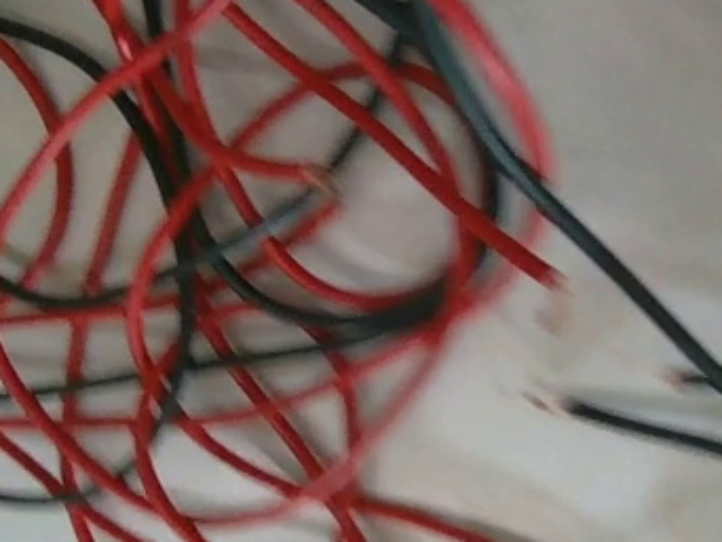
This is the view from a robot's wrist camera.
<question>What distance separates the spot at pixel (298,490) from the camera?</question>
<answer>Roughly 17.4 cm.</answer>
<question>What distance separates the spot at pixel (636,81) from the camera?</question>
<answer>Roughly 14.1 cm.</answer>
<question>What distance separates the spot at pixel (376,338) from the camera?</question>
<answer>Roughly 16.2 cm.</answer>
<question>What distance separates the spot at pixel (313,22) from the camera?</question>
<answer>Roughly 15.6 cm.</answer>
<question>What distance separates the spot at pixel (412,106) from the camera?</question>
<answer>Roughly 14.9 cm.</answer>
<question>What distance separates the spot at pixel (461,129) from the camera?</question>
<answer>Roughly 15.1 cm.</answer>
